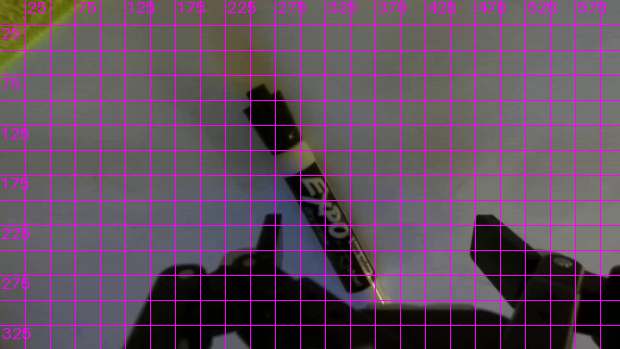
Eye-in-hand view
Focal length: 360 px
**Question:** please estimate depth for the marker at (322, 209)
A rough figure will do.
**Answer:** 16 centimeters

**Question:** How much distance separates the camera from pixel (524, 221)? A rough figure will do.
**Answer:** 18 centimeters

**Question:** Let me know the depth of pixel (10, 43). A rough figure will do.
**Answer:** 15 centimeters

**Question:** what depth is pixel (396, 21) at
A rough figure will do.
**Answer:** 15 centimeters

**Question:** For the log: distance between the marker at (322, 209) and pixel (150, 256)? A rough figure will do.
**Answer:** 9 centimeters

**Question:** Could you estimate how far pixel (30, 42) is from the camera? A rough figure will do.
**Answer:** 15 centimeters

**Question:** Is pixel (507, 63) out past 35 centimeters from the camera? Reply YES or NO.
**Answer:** NO

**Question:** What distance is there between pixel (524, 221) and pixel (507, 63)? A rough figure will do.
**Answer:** 8 centimeters

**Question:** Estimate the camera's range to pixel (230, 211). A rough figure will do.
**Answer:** 17 centimeters

